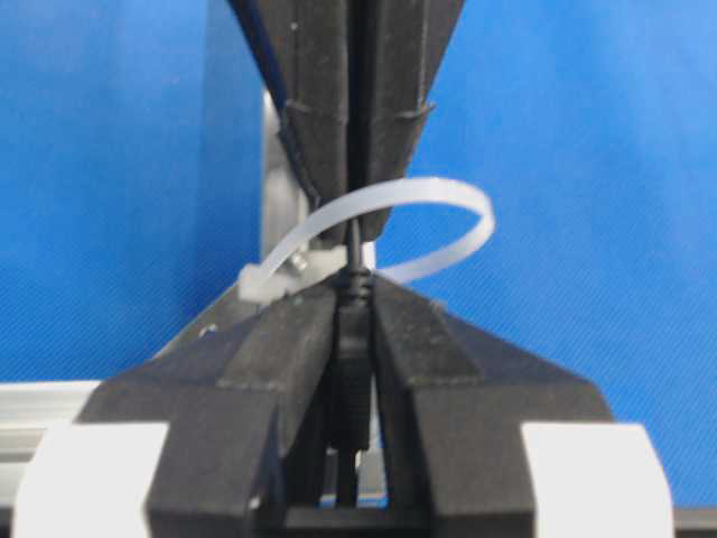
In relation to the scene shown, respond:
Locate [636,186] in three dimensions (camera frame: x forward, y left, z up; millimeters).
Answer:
(233, -95, 25)

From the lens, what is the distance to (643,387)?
20.4 centimetres

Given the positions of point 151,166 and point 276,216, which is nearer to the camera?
point 276,216

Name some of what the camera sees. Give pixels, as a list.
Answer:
- plug (353,371)

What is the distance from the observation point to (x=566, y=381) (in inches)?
2.96

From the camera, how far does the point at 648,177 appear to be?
0.23 meters

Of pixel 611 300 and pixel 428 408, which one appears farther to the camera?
pixel 611 300

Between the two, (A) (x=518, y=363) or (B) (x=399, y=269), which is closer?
(A) (x=518, y=363)

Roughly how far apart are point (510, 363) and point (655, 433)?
0.14m

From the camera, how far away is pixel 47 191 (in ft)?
0.73

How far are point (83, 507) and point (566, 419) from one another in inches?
1.78

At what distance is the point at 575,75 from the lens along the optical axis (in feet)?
0.82

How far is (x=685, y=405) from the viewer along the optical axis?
202mm

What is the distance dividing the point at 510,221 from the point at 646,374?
61mm

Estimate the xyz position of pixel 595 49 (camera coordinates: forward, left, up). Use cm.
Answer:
(25.7, -9.0, 7.7)

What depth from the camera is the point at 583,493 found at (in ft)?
0.20

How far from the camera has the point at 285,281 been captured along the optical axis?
0.17m
